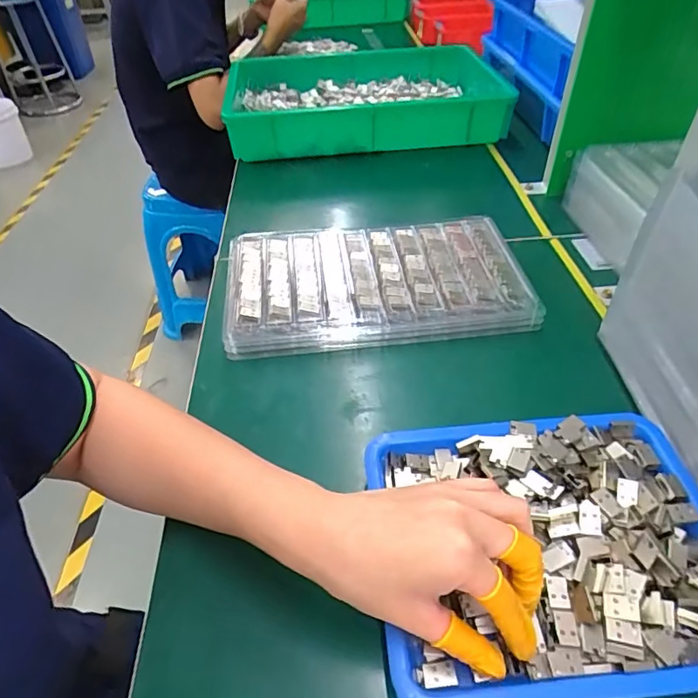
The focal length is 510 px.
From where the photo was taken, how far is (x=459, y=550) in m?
0.242

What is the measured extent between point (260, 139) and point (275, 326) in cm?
42.2

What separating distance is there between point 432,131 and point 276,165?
0.807 feet

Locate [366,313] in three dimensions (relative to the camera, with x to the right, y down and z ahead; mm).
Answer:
(17, -34, 482)

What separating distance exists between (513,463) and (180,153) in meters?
1.061

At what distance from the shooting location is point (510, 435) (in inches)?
14.24

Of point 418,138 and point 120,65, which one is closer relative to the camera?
point 418,138

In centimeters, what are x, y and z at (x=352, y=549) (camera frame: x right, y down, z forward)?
(0.2, 10.1, 25.6)

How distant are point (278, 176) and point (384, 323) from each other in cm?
43.5

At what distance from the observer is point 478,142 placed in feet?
2.592

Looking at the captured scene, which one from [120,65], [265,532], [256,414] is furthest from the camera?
[120,65]

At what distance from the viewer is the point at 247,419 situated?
0.414 m

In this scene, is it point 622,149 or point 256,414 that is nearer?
point 256,414

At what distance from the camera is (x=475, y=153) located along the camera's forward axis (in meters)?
0.784

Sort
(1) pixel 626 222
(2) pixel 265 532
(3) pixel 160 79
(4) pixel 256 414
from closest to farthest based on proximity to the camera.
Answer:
1. (2) pixel 265 532
2. (4) pixel 256 414
3. (1) pixel 626 222
4. (3) pixel 160 79

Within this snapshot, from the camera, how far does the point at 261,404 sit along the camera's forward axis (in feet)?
1.409

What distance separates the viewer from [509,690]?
258 mm

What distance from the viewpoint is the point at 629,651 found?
27.0cm

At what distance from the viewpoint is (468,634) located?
265 mm

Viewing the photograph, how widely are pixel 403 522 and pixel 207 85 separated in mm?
975

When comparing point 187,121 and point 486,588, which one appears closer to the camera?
point 486,588

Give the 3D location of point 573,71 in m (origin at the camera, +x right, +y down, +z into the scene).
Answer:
(0.275, -0.339, 0.620)

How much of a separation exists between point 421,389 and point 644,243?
0.208 m
